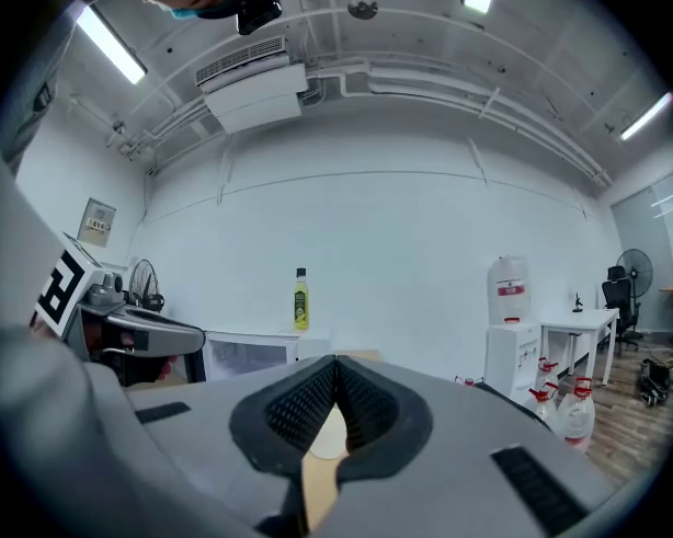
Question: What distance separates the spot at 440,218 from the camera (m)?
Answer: About 1.146 metres

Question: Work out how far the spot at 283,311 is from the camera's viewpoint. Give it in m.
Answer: About 1.135 metres

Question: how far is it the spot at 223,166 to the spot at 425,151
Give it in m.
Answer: About 2.057 metres

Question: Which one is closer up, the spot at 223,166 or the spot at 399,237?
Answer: The spot at 399,237

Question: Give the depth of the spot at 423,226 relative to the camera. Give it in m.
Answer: About 1.146 metres

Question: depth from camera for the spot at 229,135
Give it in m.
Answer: About 1.444 metres

